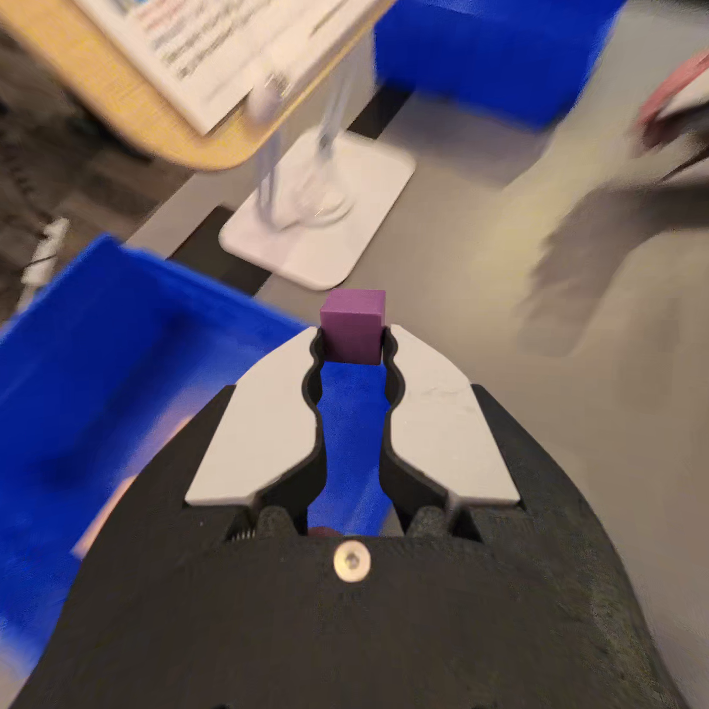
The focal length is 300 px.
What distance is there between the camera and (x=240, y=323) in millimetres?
260

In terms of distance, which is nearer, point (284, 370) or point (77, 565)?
point (284, 370)

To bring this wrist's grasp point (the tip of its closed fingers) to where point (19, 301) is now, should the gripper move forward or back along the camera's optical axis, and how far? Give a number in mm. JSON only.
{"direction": "forward", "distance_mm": 1024}

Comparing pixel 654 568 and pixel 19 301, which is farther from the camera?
pixel 19 301

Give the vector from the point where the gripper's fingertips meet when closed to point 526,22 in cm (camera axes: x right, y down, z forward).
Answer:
(18.6, -34.9, 18.0)

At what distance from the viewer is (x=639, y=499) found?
9.97 inches

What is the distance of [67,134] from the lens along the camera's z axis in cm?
152.1

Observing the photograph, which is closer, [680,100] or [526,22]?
[680,100]

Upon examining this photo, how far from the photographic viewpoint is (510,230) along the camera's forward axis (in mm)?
354

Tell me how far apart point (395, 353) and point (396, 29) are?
510mm

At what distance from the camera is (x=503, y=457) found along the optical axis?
0.070 m

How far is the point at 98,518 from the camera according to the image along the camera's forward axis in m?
0.246

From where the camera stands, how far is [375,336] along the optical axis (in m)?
0.121

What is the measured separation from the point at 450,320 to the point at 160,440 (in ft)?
1.008

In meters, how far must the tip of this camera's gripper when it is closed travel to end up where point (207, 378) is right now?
0.216

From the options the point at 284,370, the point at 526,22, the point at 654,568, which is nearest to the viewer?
the point at 284,370

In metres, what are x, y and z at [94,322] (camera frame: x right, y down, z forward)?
(-0.221, -0.027, 0.252)

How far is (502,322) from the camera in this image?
0.313 m

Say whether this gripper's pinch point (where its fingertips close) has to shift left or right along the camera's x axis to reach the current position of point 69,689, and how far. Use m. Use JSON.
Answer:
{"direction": "left", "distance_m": 0.036}

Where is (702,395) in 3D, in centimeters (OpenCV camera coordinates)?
(33.0, 3.9, 28.2)

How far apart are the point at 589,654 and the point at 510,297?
33.2 centimetres

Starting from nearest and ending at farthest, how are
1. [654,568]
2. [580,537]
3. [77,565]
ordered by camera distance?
[580,537] < [77,565] < [654,568]

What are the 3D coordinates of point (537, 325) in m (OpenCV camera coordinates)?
(0.192, -0.031, 0.312)

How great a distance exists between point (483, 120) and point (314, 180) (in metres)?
0.261

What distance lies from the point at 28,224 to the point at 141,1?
1.817m

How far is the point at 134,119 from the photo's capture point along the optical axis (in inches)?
5.89

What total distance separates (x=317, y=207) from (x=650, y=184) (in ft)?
1.364
